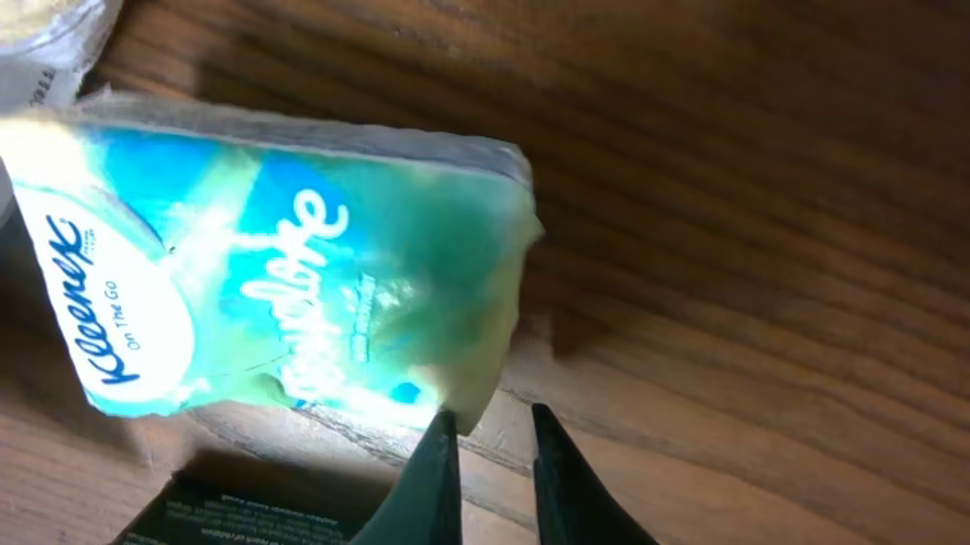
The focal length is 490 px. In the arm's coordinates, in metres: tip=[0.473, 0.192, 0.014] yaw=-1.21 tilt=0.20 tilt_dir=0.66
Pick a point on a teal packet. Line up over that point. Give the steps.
Teal packet: at (281, 255)
Going straight down, the gripper lands at: (485, 401)
Gap right in the image ≈ -0.032 m
Gap up in the image ≈ 0.040 m
Image right, in the arm's axes = (cos(yaw), sin(yaw)) = (cos(-1.21), sin(-1.21)) = (0.353, -0.936)
Image up, in the arm's axes = (-sin(yaw), cos(yaw)) = (0.936, 0.353)
Move = gap right × image right + gap up × image up = -0.032 × (0.353, -0.936) + 0.040 × (0.936, 0.353) = (0.026, 0.044) m
Goal = tip + move = (0.473, 0.192) + (0.026, 0.044) = (0.499, 0.236) m
Distance to move = √(0.026² + 0.044²) = 0.051 m
Lined up before moving (within 0.02 m)? 0.051 ≥ 0.02, so no
